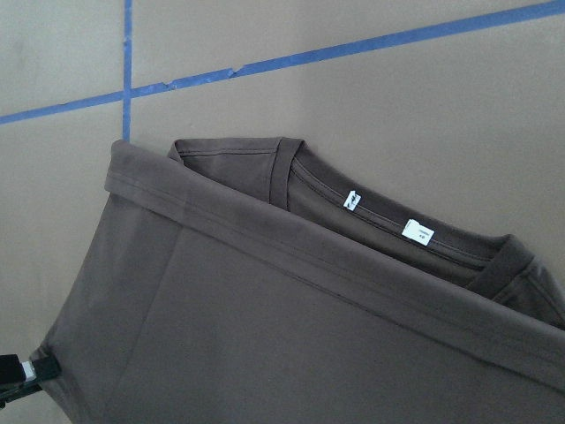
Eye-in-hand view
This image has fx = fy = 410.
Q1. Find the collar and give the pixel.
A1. column 389, row 220

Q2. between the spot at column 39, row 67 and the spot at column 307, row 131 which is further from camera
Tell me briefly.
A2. The spot at column 39, row 67, I'd say.

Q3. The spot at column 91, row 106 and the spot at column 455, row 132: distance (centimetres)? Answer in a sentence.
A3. That's roughly 36.5 cm.

